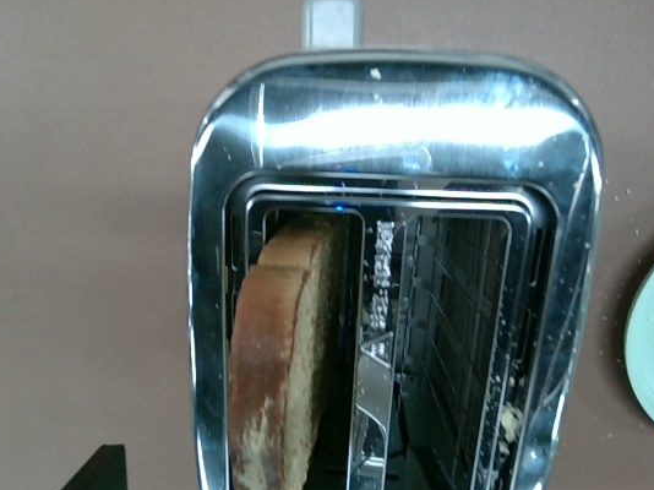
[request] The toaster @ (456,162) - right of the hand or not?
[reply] yep
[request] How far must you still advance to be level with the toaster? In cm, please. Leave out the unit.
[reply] 0.6
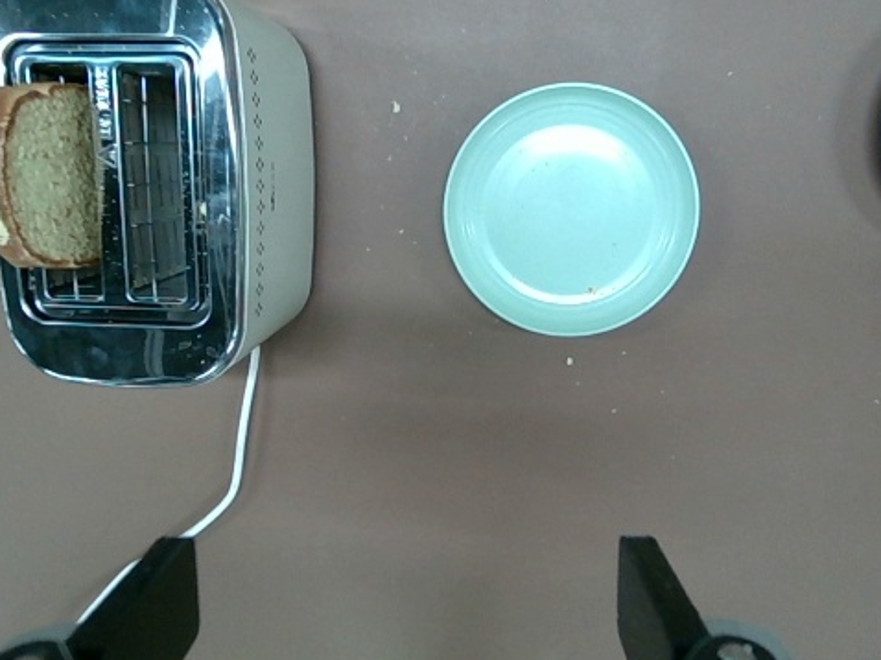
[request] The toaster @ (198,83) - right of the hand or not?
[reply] nope
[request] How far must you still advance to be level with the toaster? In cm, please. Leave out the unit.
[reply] 25.5
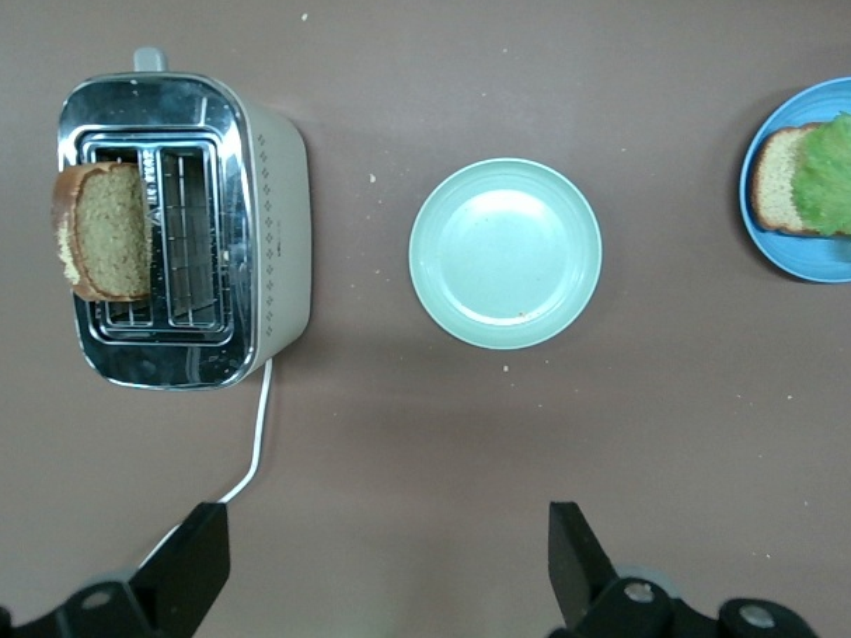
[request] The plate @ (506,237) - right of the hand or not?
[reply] yep
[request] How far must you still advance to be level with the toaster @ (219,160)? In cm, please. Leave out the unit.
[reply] 26.0
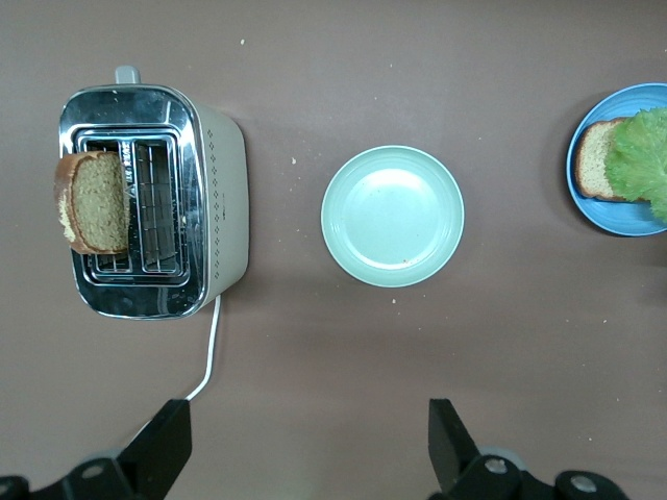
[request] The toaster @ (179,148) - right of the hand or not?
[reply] nope
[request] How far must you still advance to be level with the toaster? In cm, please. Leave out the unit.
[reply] 26.0
